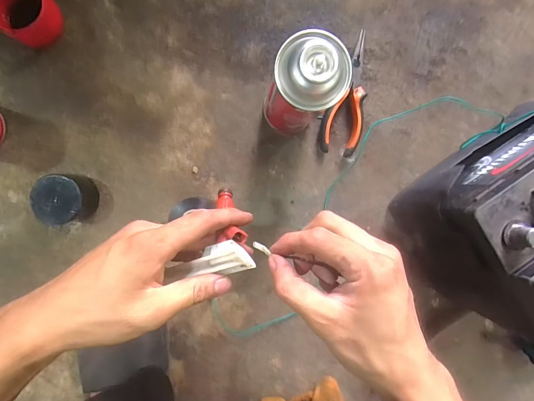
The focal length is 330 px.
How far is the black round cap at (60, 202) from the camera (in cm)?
40.3
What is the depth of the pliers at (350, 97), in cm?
43.6
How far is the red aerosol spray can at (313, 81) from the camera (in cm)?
35.3
